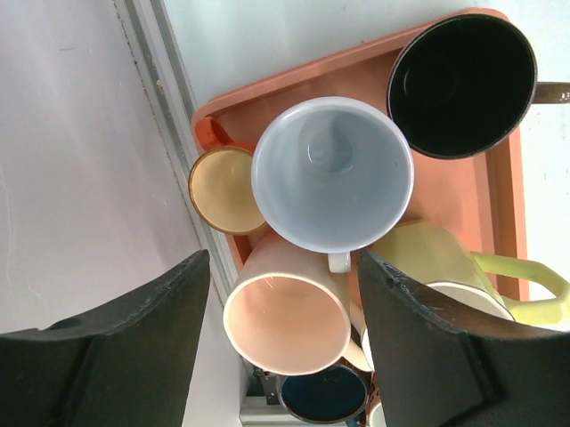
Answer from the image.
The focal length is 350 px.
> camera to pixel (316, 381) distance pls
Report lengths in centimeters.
roughly 33.2 centimetres
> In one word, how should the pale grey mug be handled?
Gently
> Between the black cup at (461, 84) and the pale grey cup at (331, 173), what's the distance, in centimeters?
roughly 10.3 centimetres
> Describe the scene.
Several cups and mugs in different colours are crowded together in and around an orange-pink tray on a pale surface. Two dark gripper fingers reach in from the bottom of the view.
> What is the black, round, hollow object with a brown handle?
It is a mug.
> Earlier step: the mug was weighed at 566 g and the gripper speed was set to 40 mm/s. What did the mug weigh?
566 g
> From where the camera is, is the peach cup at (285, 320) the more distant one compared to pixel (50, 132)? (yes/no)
yes
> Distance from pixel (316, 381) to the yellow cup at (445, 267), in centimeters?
roughly 19.8 centimetres
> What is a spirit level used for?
A spirit level is used to check whether a surface is level or upright.
